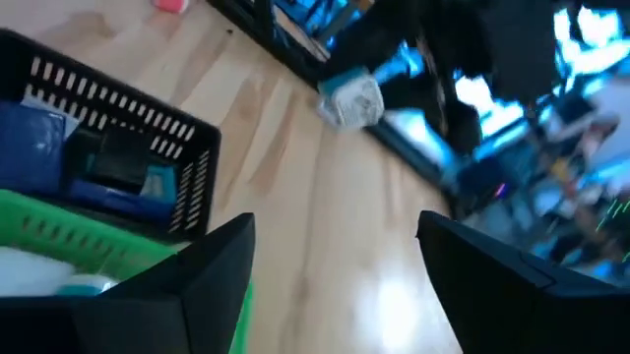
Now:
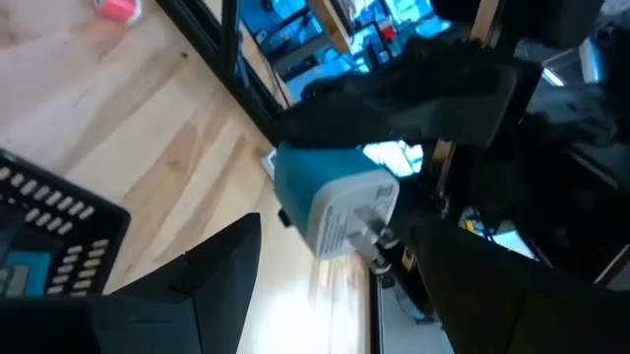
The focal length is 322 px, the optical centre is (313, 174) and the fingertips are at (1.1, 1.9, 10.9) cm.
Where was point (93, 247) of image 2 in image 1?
[200, 159]
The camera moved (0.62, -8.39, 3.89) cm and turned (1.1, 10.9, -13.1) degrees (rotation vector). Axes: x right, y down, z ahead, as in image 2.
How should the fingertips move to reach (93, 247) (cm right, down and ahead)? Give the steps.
In image 1: (200, 159)
Lens distortion: small
Corrected for the turn = (200, 159) rotated by (-1.1, -10.9, 13.1) degrees = (133, 129)
Shift in y = 129 - 247 = -118 px
Pixels from centre = 129 - 174 = -45 px
Depth = (focal length × move down - pixels from centre × move ahead) / shift = (322 × (-8.39) - (-45) × 3.89) / (-118) = (-2701.58 - (-175.05)) / (-118) = -2526.53 / (-118) = 21.4 cm
Right of the camera ≈ -14.8 cm
Down from the camera ≈ 4.9 cm
Offset = (right, down, depth) - fingertips = (-14.8, 4.9, 21.4) - (1.1, 1.9, 10.9) = (-15.9, 3.0, 10.5) cm
Would the fingertips close on that exact spot? no
